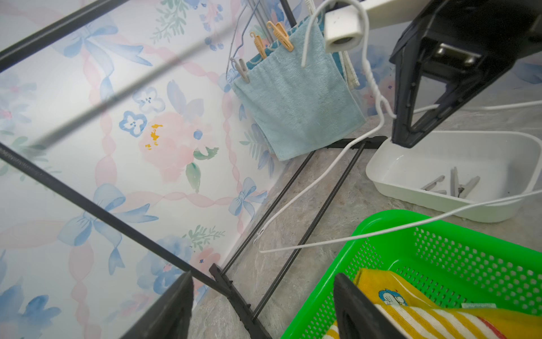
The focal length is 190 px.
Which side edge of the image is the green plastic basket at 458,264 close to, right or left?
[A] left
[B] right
B
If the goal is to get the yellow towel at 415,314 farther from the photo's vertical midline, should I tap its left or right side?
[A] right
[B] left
B
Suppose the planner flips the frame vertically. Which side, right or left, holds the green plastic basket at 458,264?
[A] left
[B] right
B
